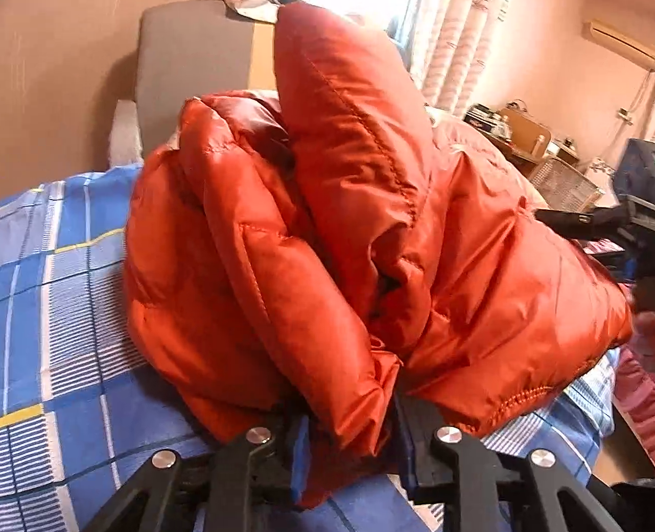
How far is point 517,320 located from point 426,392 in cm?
4.2

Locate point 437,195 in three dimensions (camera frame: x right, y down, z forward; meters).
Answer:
(0.037, -0.024, 0.101)

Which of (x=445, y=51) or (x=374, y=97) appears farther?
(x=445, y=51)

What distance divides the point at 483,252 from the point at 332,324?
2.38 inches

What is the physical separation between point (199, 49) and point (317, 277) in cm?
104.7

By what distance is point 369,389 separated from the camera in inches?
3.21

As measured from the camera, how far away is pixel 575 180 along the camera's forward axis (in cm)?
119.6

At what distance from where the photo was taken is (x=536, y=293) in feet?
0.334

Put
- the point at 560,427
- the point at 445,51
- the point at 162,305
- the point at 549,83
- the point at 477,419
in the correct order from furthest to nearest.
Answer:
the point at 549,83 → the point at 445,51 → the point at 560,427 → the point at 162,305 → the point at 477,419

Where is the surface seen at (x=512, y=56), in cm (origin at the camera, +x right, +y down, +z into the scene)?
(131.5, -161.8, 167.5)

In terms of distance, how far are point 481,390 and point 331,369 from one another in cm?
5.4

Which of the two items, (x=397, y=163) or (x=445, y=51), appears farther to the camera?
(x=445, y=51)

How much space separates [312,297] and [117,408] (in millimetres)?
112

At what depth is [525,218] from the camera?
115 mm

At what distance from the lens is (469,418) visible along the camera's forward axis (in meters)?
0.091

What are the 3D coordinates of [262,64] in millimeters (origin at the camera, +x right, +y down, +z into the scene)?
(-225, -685, 900)

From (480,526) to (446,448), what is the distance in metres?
0.026

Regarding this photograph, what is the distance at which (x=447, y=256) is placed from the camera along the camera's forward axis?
102 millimetres

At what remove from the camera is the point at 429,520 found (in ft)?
0.331

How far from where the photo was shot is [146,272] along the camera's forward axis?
0.111 meters

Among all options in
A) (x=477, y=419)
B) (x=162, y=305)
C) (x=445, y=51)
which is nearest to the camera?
(x=477, y=419)

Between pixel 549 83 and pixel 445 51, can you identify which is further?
pixel 549 83

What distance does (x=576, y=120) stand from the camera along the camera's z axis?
2.057m
